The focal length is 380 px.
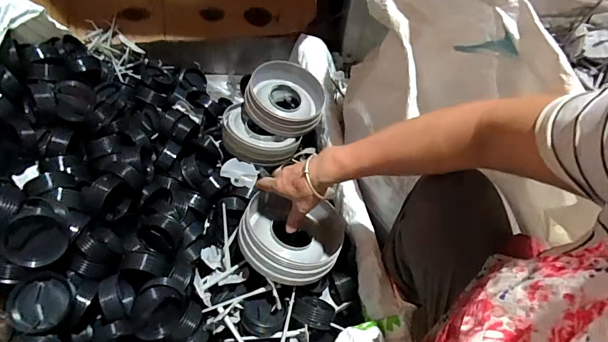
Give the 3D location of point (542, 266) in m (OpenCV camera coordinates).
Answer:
(0.168, 0.067, 0.266)

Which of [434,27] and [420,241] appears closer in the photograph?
[420,241]

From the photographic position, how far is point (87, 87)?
2.247ft

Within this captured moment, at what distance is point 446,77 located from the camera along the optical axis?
0.542 meters

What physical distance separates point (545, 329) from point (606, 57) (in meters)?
0.644

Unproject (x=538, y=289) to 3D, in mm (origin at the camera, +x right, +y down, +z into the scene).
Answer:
(151, 76, 242)

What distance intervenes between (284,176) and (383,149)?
16.7 cm

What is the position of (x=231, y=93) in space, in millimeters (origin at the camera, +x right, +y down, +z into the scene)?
(-197, -211, 1026)

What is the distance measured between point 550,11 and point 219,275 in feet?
2.586

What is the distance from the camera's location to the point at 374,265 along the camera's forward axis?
0.582 meters

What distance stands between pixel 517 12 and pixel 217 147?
539 millimetres

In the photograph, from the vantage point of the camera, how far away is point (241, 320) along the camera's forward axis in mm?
557

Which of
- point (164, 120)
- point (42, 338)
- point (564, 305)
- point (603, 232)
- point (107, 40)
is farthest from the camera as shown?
point (107, 40)

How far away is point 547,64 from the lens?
0.408m

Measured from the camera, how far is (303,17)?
3.884 feet

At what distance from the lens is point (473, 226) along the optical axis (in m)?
0.470

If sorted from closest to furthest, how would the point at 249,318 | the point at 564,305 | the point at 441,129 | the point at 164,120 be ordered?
the point at 564,305 → the point at 441,129 → the point at 249,318 → the point at 164,120

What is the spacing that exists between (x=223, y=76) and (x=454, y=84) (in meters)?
0.695

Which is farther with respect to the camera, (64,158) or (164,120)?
(164,120)

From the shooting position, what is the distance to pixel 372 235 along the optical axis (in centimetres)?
61.5

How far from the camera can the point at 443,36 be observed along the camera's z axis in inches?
22.19

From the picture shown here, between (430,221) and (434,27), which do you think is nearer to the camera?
(430,221)

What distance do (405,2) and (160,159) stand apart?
496mm
